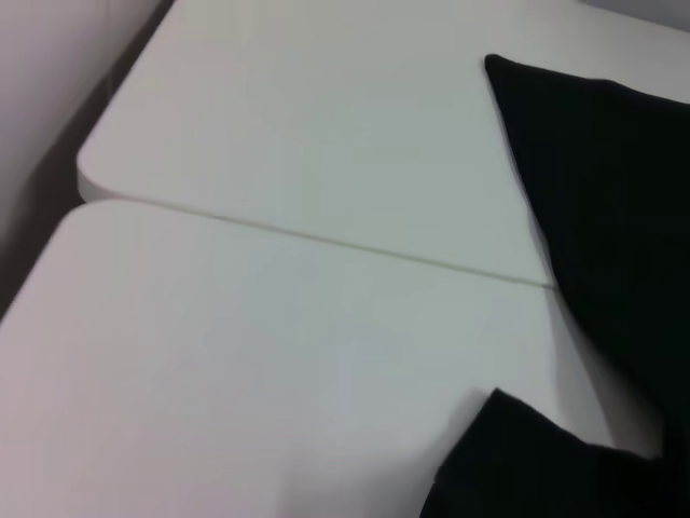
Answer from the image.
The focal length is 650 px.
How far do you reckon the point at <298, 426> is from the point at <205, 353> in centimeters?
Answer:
5.0 cm
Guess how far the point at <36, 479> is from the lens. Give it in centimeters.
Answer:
21.8 cm
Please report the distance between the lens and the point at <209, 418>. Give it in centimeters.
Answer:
25.0 cm
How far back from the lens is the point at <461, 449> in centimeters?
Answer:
26.3 cm
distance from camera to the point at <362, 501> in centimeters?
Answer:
23.9 cm
